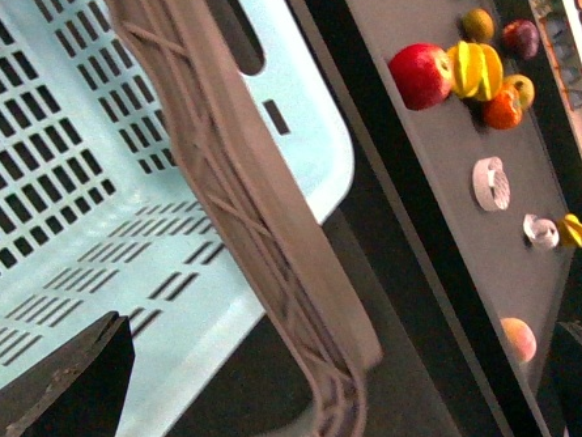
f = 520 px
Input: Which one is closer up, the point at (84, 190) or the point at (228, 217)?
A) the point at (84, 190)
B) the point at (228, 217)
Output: B
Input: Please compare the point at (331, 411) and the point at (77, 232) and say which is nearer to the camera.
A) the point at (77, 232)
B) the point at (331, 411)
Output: B
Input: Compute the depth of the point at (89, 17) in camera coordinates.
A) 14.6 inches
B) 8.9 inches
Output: A
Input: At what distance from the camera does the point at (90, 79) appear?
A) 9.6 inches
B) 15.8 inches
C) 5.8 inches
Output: B
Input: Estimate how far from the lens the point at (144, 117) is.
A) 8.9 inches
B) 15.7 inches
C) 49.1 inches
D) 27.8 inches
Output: B
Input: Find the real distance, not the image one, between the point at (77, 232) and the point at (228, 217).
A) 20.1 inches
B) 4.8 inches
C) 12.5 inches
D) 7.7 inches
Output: C
